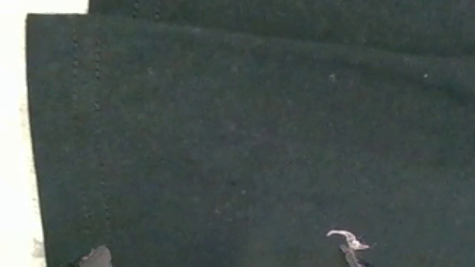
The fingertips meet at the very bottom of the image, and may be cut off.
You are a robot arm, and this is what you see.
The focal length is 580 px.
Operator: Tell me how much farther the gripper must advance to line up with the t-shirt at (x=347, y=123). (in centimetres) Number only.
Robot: 6.4
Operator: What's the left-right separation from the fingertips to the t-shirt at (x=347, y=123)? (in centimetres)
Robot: right: 4.2
